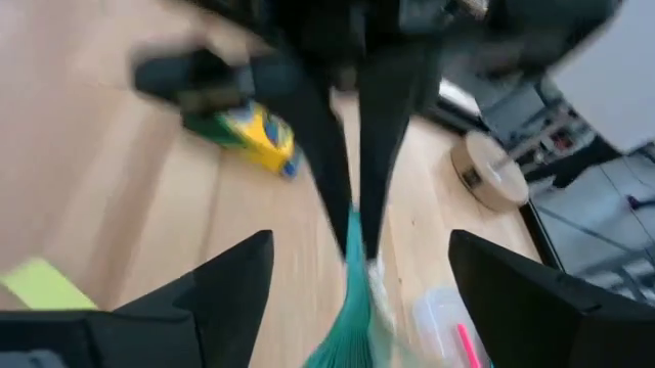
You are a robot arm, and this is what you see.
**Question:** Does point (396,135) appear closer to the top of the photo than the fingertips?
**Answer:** Yes.

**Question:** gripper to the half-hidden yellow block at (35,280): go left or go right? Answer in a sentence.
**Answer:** To line up with the half-hidden yellow block at (35,280), the gripper must shift left.

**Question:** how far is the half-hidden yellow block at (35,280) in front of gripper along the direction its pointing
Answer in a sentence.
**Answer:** The along-axis distance from the fingertips to the half-hidden yellow block at (35,280) works out to 2.3 in.

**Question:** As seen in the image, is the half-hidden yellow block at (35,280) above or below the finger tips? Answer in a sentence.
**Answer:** The half-hidden yellow block at (35,280) appears below the finger tips in the image.

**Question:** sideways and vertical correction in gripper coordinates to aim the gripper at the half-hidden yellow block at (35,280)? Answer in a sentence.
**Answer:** In the gripper's own frame, pointing the fingers straight at the half-hidden yellow block at (35,280) calls for a shift of 6.9 in left and 2.3 in down.

